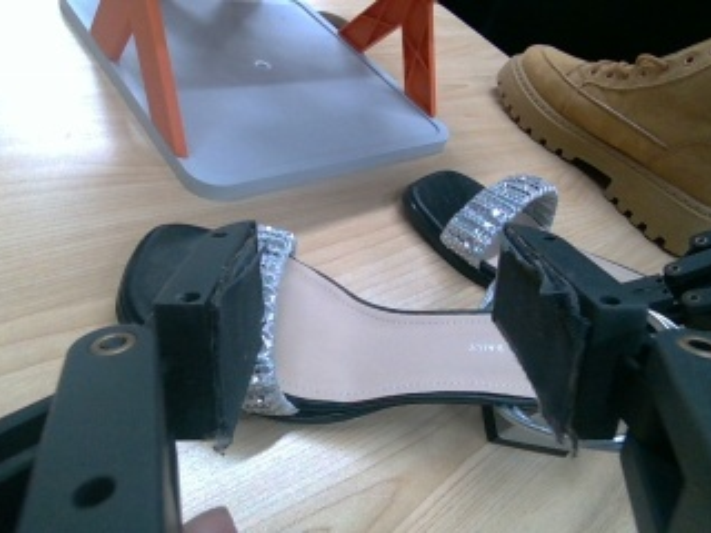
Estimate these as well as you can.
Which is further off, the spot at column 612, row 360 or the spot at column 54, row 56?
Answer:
the spot at column 54, row 56
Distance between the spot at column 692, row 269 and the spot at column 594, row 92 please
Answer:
~10.5 inches
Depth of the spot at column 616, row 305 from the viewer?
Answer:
~3.1 inches
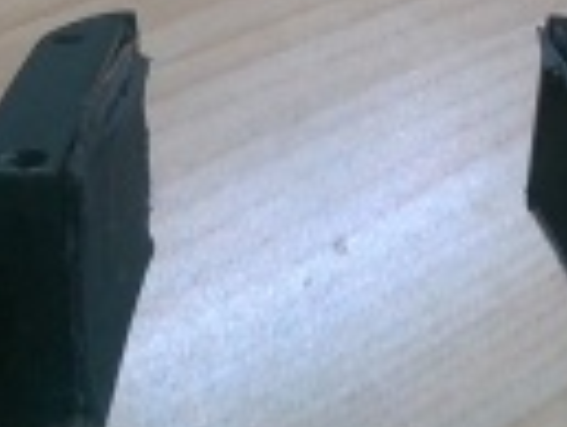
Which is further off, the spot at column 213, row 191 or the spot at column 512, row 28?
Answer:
the spot at column 512, row 28
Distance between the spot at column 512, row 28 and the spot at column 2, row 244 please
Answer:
~5.8 inches
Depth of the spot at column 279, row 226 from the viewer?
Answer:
~6.5 inches
